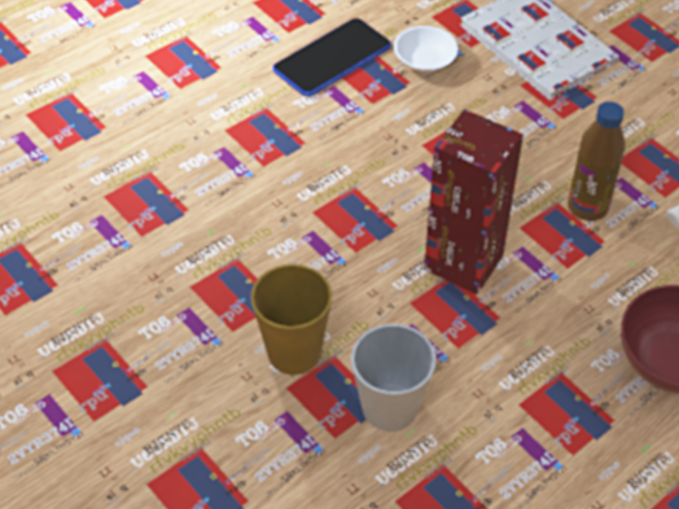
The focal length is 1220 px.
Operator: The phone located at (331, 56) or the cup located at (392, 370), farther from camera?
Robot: The phone
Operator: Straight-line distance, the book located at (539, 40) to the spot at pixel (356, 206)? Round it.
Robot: Roughly 0.4 meters
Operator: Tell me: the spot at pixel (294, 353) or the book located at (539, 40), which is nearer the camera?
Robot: The spot at pixel (294, 353)
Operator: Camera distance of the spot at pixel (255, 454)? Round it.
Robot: Roughly 1.2 meters
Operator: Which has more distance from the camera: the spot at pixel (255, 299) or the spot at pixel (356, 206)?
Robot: The spot at pixel (356, 206)
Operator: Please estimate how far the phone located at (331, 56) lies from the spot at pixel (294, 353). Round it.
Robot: Roughly 0.5 meters
